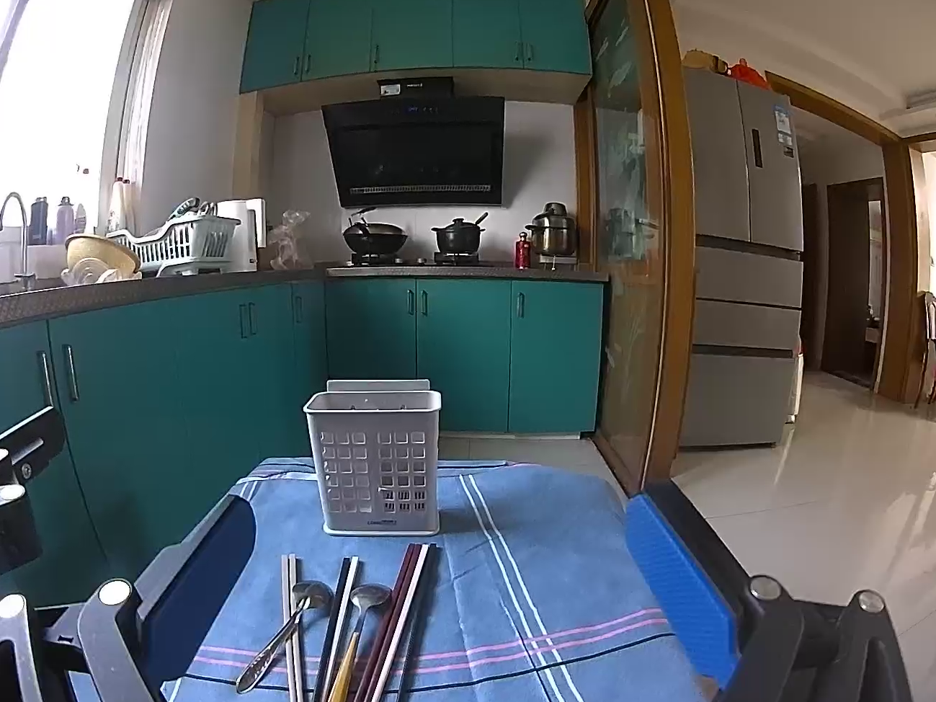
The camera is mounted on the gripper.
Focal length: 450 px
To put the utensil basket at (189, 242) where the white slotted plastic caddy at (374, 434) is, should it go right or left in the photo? Right
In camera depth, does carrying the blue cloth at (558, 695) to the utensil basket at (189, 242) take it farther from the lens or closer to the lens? Farther
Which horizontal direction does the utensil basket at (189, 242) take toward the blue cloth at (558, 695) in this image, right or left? Right
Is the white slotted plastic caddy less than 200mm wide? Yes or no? Yes
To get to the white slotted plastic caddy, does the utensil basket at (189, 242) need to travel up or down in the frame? Down
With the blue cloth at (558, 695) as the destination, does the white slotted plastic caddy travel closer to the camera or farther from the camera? Closer
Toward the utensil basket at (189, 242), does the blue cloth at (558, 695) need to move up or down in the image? Up
